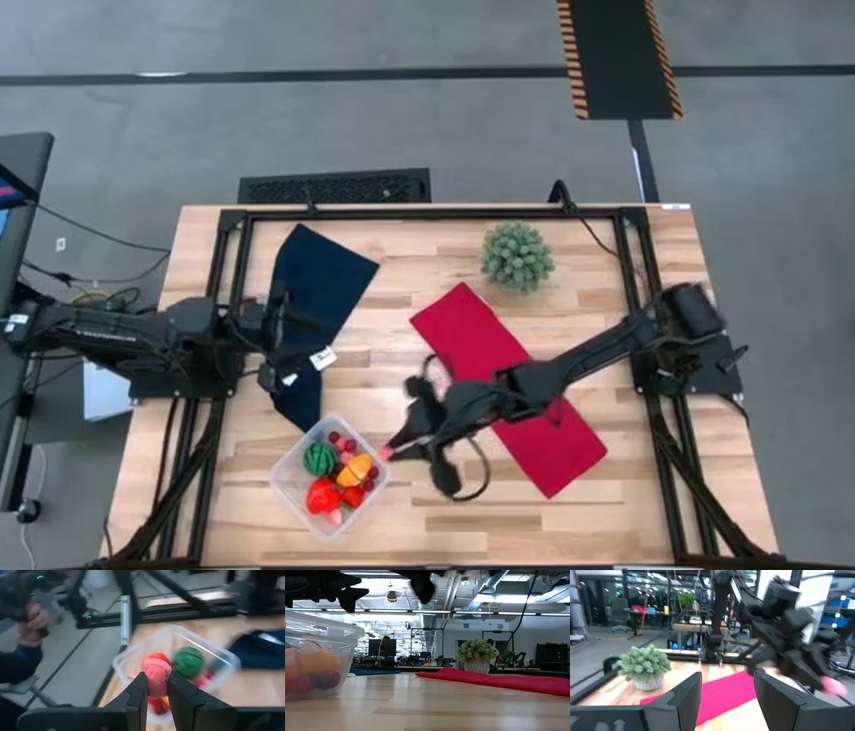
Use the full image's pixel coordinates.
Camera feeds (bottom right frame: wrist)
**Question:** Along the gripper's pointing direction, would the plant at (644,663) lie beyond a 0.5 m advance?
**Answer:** No.

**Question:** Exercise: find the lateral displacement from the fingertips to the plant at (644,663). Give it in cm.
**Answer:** 21.7 cm to the left.

